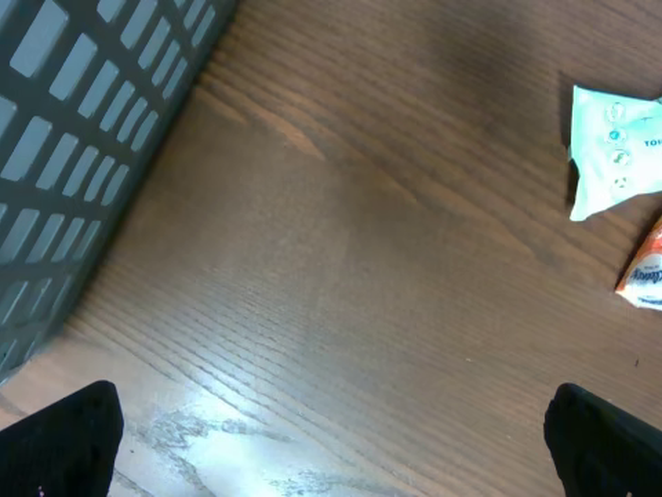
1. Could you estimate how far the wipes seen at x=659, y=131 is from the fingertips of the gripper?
293 millimeters
